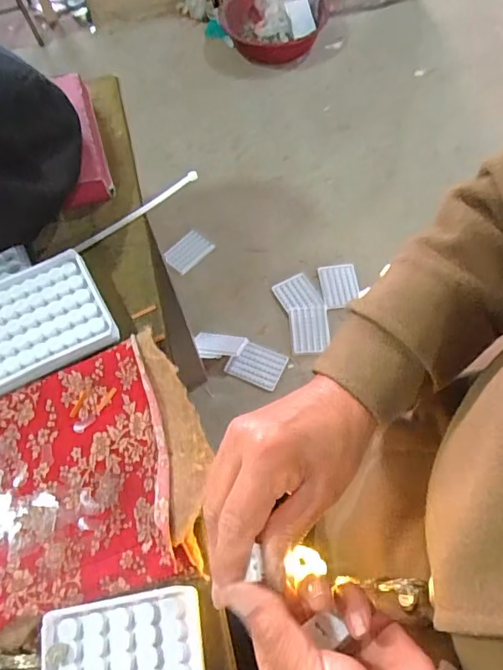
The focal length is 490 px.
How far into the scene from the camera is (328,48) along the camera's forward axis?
63.02 inches

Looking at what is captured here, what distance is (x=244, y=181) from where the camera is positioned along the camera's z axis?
139.2 centimetres

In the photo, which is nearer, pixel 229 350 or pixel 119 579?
pixel 119 579

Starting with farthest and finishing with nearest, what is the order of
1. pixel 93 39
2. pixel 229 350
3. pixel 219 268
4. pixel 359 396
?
pixel 93 39 > pixel 219 268 > pixel 229 350 > pixel 359 396

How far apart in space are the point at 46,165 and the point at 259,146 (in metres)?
1.134

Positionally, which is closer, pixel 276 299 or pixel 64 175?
pixel 64 175

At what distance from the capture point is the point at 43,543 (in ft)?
1.051

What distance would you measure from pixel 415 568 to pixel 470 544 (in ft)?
0.436

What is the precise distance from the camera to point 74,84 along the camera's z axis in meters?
0.512

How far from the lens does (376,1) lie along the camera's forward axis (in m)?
1.702

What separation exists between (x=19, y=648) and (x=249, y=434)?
0.203 m

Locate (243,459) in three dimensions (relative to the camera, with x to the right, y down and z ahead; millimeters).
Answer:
(-4, 67, 260)

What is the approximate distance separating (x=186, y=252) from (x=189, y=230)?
0.230ft

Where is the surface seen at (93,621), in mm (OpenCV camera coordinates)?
(-97, 176, 296)

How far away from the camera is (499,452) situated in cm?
20.1

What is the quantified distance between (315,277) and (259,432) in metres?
1.008

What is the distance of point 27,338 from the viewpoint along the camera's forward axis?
388mm

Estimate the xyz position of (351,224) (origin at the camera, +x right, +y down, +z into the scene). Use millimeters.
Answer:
(277, -306, 1363)

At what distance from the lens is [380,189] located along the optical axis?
142.4cm

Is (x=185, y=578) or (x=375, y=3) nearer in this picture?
(x=185, y=578)

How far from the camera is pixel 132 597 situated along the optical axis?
30.1 centimetres

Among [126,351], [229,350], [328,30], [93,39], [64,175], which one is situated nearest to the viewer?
[126,351]

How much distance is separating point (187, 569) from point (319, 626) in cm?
9.8
